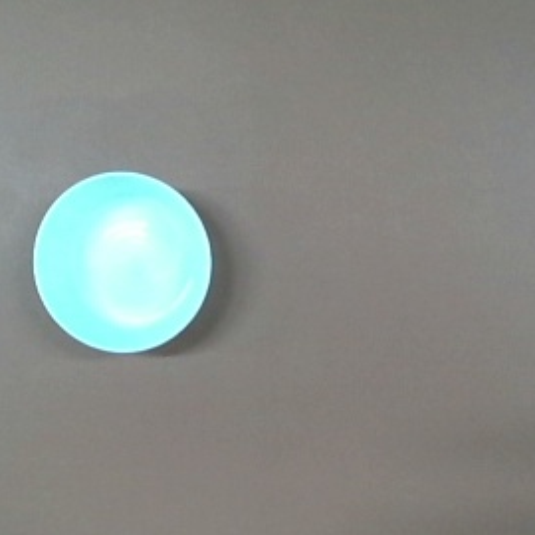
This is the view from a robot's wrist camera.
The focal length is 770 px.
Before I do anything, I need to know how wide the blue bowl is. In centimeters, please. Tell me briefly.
Approximately 11.8 cm.

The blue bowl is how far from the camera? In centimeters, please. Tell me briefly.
Approximately 54.1 cm.

